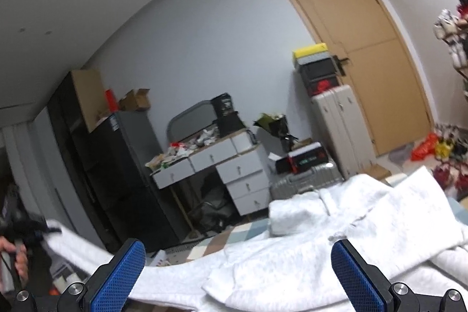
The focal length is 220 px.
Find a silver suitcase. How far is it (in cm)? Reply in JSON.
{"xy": [326, 175], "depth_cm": 124.0}
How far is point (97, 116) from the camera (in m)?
1.98
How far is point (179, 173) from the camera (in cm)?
170.3
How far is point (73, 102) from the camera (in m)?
1.84
